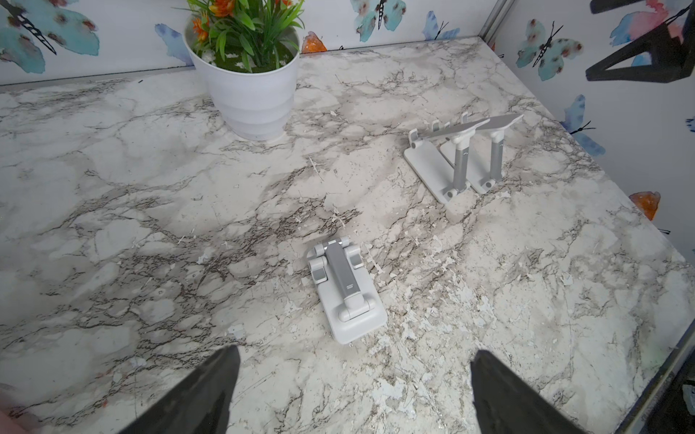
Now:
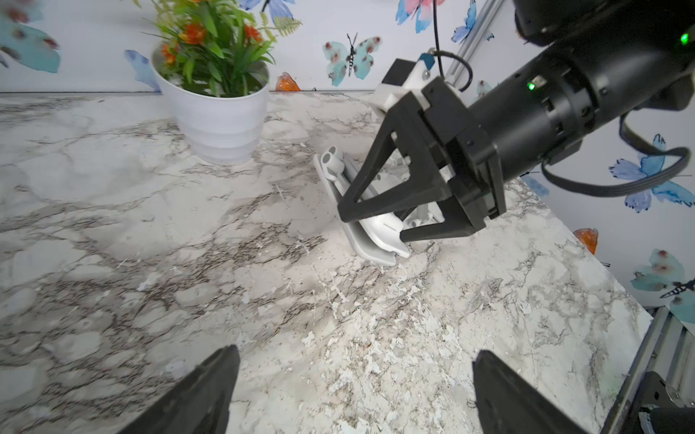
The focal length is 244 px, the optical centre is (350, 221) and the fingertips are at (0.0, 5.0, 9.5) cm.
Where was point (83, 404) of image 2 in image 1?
[169, 357]
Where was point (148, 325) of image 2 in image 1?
[210, 294]
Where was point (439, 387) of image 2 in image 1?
[472, 353]
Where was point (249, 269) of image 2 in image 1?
[291, 243]
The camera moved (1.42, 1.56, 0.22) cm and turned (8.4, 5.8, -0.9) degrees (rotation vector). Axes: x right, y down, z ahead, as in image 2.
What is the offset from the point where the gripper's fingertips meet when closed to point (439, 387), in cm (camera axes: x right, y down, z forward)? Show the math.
In image 1: (472, 353)
Lens distortion: small, but non-square pixels can throw off triangulation
Depth by eye ≈ 29.4 cm
Right of the camera ≈ 10.7 cm
Down from the camera ≈ 18.8 cm
From the fingertips = (right, down, depth) - fingertips = (10.7, 18.8, 29.4) - (0.0, 5.0, 9.5) = (10.7, 13.8, 19.9) cm
Would closing now pinch that exact spot? no
